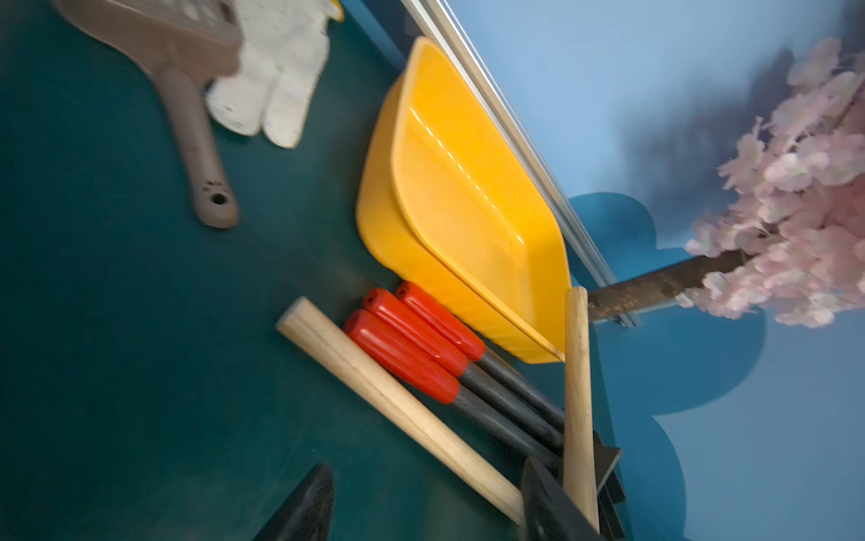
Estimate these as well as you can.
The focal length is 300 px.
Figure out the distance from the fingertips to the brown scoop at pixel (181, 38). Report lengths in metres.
0.241
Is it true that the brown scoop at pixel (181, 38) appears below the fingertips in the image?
No
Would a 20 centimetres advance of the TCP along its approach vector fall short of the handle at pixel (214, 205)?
No
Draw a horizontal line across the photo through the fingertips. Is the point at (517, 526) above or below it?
Below
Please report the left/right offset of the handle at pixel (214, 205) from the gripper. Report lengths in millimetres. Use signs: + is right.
-117
